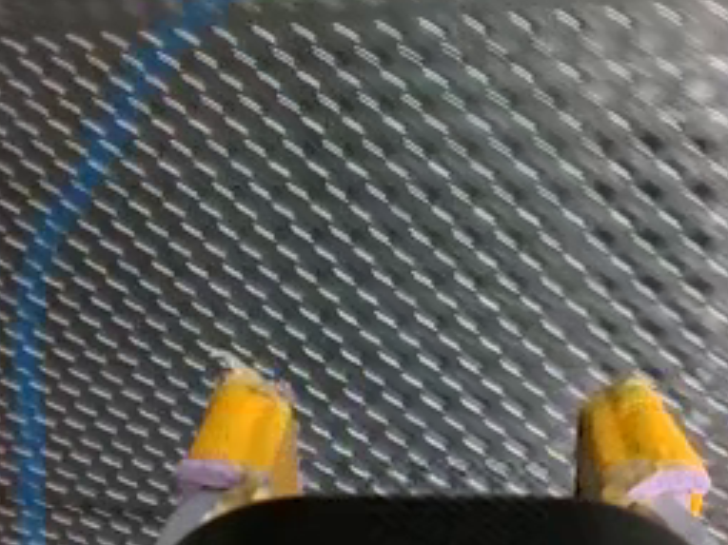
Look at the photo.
Is the distance from the camera to the point at column 580, row 526 smaller than the distance from the camera to the point at column 169, row 235?
Answer: yes
Is the distance from the camera to the point at column 709, row 406 smaller than the distance from the camera to the point at column 21, row 243?
Answer: yes
Is the distance from the camera to the point at column 47, row 238 smaller than the distance from the camera to the point at column 449, row 312?
Answer: no
Compute the depth of the point at column 281, row 212 in camera coordinates. Report lengths in mm. Digits only.
Answer: 419
If you measured straight from the point at column 580, row 526 to the point at column 709, row 406 with a ruler, what would you get in mm? Digits only.
Answer: 313
